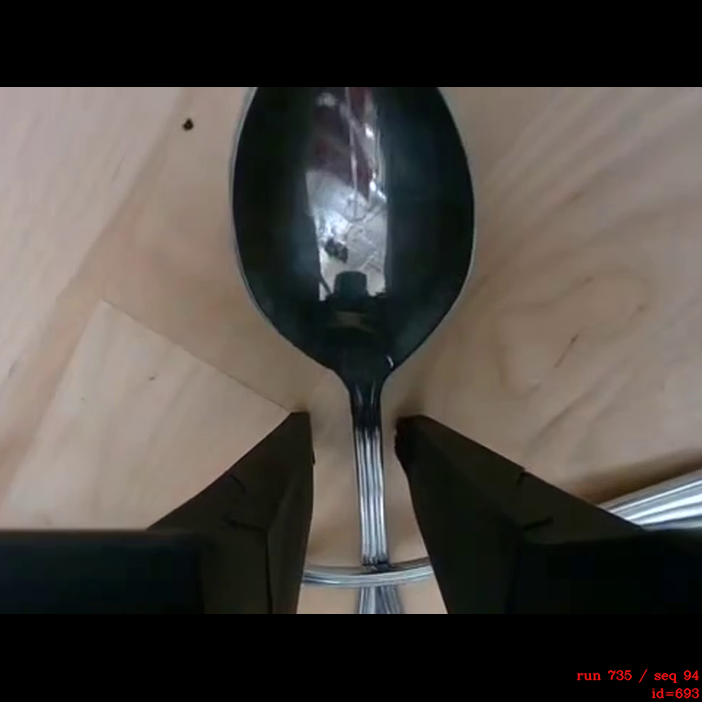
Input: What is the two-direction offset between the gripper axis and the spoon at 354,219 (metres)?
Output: left by 0.003 m, up by 0.049 m
